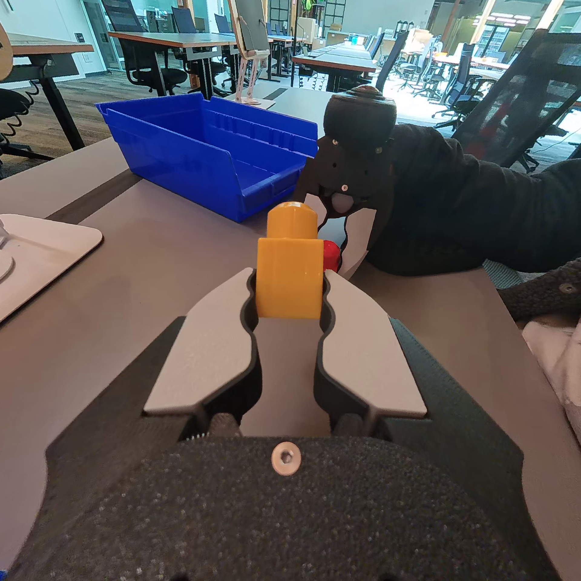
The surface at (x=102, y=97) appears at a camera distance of 353 cm.
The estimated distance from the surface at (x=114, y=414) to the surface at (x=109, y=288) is 25 cm.
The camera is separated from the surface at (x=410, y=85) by 498 cm.
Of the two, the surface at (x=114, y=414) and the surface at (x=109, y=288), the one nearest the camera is the surface at (x=114, y=414).
